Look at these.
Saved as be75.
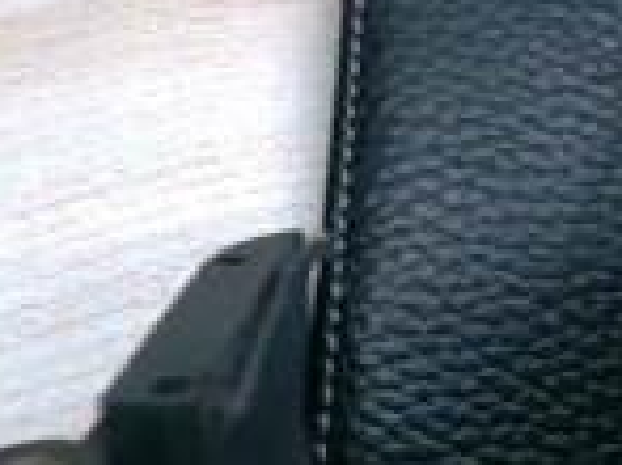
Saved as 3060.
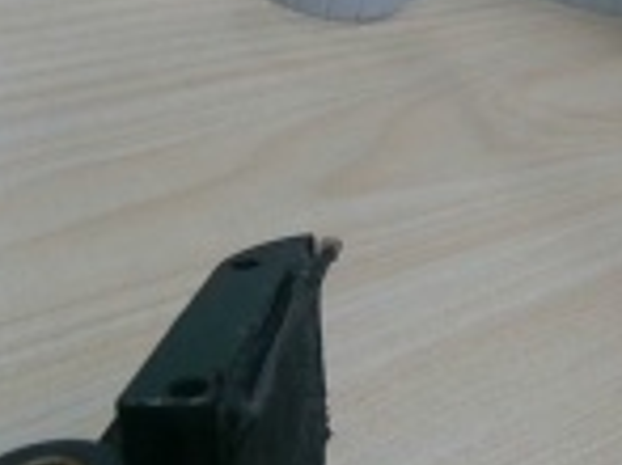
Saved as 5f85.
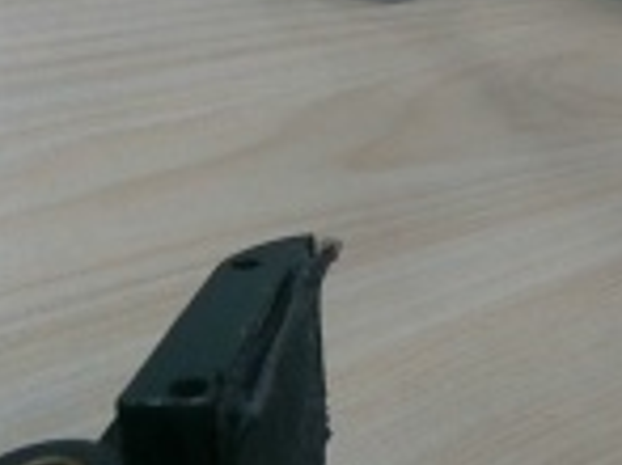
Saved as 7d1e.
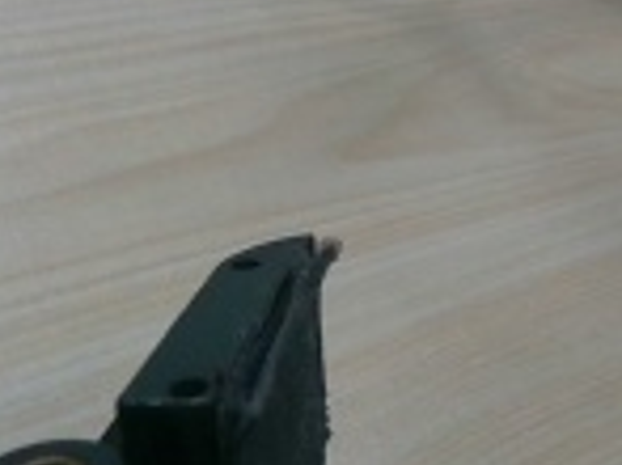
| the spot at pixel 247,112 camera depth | 24 centimetres |
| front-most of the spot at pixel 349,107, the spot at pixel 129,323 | the spot at pixel 129,323 |
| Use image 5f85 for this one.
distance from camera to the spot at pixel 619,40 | 32 centimetres |
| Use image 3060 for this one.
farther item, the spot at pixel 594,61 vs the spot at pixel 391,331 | the spot at pixel 594,61 |
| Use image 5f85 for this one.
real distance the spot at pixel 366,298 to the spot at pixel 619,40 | 17 centimetres |
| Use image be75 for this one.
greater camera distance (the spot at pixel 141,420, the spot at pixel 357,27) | the spot at pixel 357,27 |
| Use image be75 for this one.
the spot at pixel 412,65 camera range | 12 centimetres |
